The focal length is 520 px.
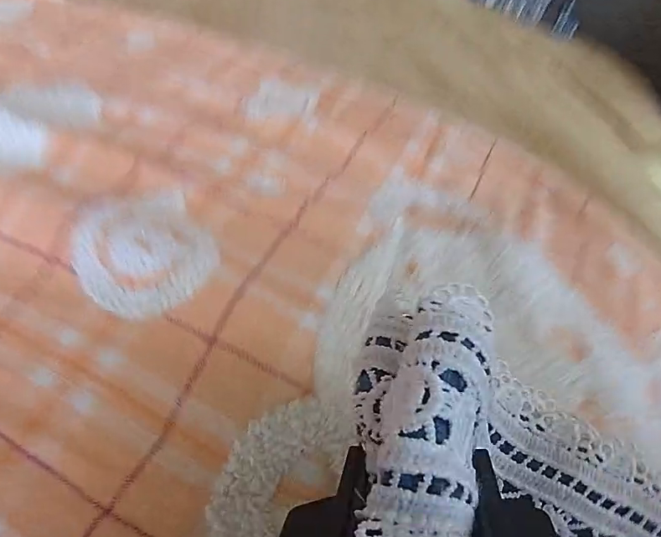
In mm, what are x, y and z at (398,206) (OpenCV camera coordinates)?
(36, -34, 275)

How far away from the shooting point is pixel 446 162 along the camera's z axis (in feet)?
1.069

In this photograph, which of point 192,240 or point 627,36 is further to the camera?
point 627,36

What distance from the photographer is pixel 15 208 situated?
0.654 ft

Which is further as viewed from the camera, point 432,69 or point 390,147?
point 432,69

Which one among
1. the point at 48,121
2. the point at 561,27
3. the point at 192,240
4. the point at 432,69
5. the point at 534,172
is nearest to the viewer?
the point at 192,240

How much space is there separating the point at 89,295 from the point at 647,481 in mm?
200

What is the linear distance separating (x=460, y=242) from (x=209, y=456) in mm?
174

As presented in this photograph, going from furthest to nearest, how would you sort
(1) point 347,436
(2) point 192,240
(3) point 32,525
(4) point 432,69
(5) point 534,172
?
(4) point 432,69 > (5) point 534,172 > (2) point 192,240 > (1) point 347,436 > (3) point 32,525

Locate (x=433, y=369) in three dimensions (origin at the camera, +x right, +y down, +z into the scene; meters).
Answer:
(0.021, 0.021, 0.102)

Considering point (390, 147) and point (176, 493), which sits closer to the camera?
point (176, 493)

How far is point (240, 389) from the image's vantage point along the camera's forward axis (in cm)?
17.5

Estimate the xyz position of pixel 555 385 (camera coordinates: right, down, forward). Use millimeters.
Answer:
(100, 51, 208)

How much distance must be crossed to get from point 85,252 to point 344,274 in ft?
0.369

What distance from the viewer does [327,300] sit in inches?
8.35

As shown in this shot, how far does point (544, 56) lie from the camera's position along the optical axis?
2.109ft

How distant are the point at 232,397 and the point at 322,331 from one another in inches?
1.82

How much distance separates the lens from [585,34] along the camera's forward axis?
94.4 cm

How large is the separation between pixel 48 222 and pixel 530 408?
0.654 ft

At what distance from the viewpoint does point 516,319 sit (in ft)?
0.768

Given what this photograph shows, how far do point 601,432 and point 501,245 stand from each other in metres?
0.121

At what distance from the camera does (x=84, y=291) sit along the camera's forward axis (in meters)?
0.185

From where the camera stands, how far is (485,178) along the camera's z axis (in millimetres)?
327
